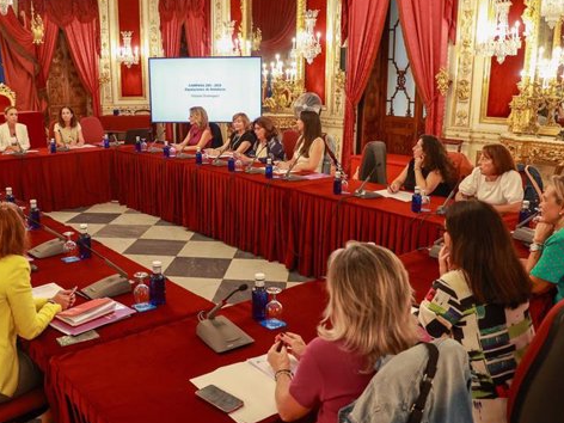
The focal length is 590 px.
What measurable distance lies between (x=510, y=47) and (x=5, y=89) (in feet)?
24.6

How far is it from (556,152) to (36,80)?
8014 millimetres

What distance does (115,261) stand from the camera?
287 cm

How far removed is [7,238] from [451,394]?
145 centimetres

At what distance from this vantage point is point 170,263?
15.8 ft

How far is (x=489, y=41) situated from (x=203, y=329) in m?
4.75

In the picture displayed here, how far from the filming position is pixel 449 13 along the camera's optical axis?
240 inches

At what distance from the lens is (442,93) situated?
250 inches

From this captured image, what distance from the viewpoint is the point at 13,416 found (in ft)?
6.27

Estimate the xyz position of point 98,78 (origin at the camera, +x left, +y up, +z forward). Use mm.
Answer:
(3197, 2324, 10068)

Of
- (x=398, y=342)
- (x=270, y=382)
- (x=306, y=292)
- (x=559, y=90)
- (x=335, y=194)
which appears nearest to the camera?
(x=398, y=342)

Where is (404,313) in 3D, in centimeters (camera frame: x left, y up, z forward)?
(-29, -25, 144)

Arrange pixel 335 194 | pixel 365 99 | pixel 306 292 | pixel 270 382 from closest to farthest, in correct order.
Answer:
pixel 270 382
pixel 306 292
pixel 335 194
pixel 365 99

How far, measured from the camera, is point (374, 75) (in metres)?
7.86

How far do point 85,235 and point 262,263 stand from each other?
86.5 inches

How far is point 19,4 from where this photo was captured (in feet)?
30.6

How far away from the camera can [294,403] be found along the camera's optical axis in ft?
4.86

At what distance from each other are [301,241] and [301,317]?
2.26 metres

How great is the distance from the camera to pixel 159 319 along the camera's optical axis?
2182 millimetres

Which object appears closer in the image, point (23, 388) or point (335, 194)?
point (23, 388)

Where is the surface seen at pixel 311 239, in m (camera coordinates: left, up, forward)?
(-0.21, -0.21, 4.41)

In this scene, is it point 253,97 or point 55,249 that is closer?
point 55,249
